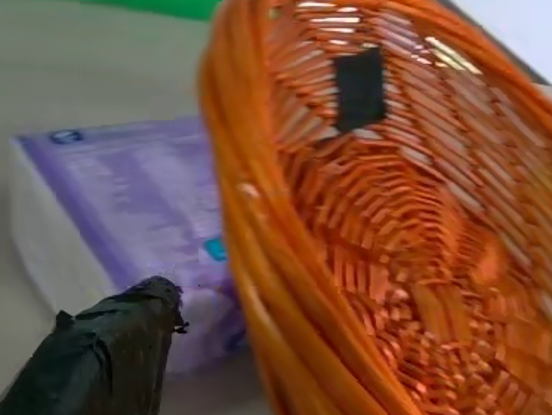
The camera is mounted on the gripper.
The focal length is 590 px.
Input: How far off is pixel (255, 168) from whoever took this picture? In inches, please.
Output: 4.9 in.
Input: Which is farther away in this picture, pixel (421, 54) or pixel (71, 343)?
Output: Pixel (421, 54).
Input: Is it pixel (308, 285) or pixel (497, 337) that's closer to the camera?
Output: Pixel (308, 285).
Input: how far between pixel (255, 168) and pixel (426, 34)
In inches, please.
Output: 6.1 in.
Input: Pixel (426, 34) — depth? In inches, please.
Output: 9.8 in.
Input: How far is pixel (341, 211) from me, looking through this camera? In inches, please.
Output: 9.5 in.
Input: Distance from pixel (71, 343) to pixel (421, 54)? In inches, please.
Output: 8.5 in.
